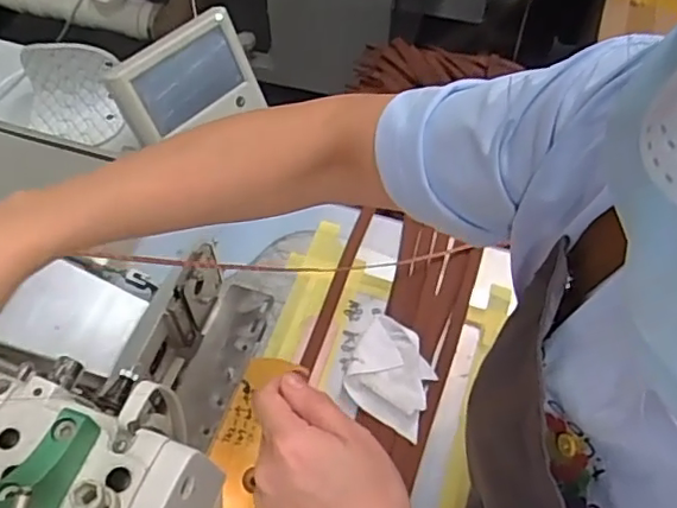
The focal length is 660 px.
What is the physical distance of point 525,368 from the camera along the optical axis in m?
0.348

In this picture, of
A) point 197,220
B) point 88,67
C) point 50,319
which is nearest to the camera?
point 197,220

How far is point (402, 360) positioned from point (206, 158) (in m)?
0.350

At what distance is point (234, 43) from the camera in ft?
3.085

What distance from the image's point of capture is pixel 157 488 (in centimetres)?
37.6

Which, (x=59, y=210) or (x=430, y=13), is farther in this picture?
(x=430, y=13)

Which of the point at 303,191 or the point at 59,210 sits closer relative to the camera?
the point at 59,210

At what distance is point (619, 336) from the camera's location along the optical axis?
0.880 feet

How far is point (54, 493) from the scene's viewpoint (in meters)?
0.368

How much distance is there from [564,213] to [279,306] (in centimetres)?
44.0

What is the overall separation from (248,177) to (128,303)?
0.272 metres

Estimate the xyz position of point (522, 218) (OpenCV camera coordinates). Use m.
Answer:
(0.101, -0.019, 0.366)

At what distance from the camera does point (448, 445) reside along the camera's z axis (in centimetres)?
63.9

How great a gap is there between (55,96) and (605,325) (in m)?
1.030

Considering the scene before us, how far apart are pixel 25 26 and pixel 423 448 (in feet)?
6.925

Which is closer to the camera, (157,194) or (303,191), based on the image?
(157,194)

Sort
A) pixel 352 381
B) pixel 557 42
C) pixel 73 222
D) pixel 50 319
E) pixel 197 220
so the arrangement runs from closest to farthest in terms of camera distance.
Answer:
pixel 73 222 → pixel 197 220 → pixel 50 319 → pixel 352 381 → pixel 557 42

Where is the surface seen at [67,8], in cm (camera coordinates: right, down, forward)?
(-83.2, -75.2, 203.3)

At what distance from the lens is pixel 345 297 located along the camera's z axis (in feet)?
2.393

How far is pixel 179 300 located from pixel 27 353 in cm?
14.1

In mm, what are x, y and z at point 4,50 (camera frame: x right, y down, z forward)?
(-566, -345, 1123)

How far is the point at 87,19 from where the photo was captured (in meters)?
2.057

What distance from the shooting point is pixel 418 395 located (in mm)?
658
